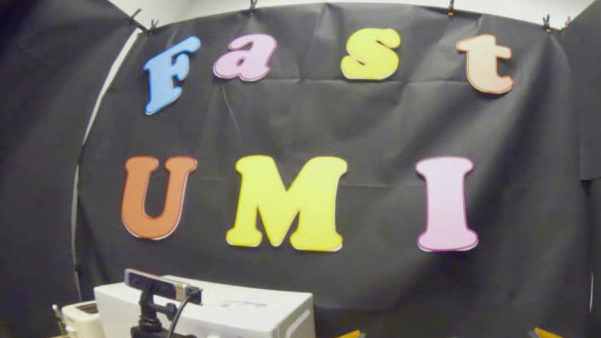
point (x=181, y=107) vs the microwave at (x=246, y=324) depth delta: 25.3in
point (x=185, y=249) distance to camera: 36.6in
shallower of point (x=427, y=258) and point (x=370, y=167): Point (x=427, y=258)
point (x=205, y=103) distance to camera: 42.3in
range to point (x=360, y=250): 32.0in
